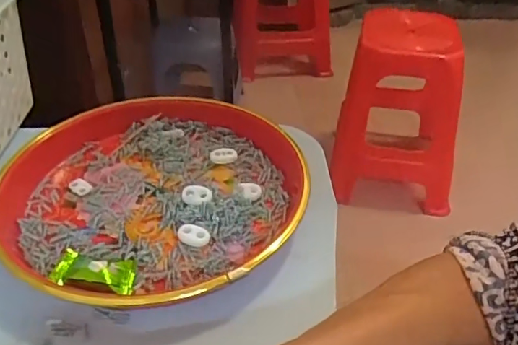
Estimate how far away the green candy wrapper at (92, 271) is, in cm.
32.3
